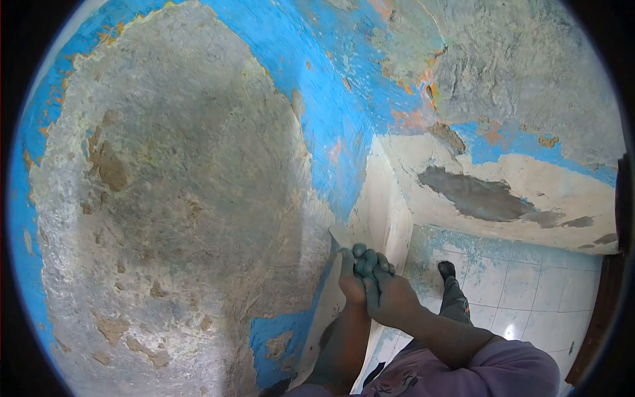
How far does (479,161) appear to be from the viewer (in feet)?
1.25

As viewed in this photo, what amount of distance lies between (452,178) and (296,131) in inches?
19.92

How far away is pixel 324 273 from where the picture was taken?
360 millimetres

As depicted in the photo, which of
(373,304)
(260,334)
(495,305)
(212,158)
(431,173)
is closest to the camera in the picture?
(212,158)

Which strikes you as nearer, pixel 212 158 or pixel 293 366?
pixel 212 158

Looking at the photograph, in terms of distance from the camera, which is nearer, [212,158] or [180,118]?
[180,118]

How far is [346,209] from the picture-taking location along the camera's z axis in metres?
0.39

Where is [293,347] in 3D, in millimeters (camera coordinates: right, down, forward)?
(-50, 261, 304)

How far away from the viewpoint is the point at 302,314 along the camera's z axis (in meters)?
0.32

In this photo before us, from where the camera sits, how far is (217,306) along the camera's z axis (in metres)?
0.18

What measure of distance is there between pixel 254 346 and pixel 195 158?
0.817 feet

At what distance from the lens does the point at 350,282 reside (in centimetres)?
31.0

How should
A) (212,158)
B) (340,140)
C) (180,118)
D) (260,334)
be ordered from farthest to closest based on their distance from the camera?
(340,140)
(260,334)
(212,158)
(180,118)

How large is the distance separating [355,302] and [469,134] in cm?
39.7

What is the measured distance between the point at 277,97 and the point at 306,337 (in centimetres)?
40.7

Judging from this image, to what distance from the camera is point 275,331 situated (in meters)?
0.26

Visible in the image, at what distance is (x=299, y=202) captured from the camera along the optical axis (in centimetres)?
27.7

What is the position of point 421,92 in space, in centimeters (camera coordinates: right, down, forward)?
(17.3, -19.5, 28.2)

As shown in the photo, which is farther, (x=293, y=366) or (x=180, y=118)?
(x=293, y=366)

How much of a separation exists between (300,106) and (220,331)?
11.71 inches

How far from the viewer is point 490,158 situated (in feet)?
1.14

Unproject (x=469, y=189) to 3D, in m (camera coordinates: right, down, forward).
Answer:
(0.480, -0.050, 0.530)

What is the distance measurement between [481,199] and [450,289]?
0.59m
